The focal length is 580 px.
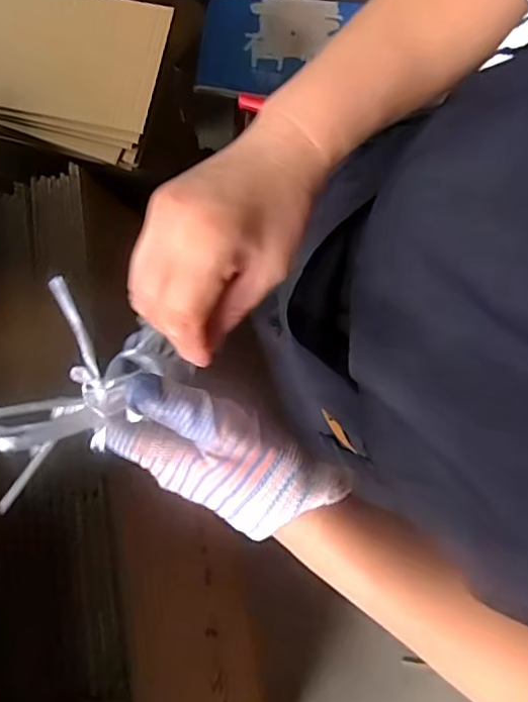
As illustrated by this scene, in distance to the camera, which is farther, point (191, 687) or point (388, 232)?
point (191, 687)

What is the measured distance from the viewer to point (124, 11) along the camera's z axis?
0.80 metres

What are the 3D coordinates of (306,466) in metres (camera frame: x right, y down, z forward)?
(0.022, 0.058, 0.322)

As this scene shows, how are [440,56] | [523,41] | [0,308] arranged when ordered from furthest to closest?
[0,308], [440,56], [523,41]

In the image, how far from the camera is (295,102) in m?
0.29

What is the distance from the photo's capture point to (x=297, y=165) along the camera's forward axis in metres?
0.28

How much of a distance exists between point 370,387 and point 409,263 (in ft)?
0.23

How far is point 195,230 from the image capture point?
10.07 inches

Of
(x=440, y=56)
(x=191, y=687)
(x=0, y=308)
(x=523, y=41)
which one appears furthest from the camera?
(x=191, y=687)

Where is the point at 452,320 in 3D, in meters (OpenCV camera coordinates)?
(0.084, -0.016, 0.265)

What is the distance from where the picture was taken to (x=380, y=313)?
310mm

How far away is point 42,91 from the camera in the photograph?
2.855 feet

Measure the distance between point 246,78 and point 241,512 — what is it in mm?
1027

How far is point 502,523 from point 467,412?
1.77 inches

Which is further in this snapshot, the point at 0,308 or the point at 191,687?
the point at 191,687

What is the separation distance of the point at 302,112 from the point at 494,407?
6.54 inches

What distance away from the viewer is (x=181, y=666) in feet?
3.11

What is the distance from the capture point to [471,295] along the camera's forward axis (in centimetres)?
25.4

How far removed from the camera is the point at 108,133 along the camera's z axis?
77.8 cm

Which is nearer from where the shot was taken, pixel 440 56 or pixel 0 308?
pixel 440 56

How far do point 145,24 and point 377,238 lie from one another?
27.55 inches

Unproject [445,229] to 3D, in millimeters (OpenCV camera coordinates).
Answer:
(82, -57, 260)

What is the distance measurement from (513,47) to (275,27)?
1015 millimetres
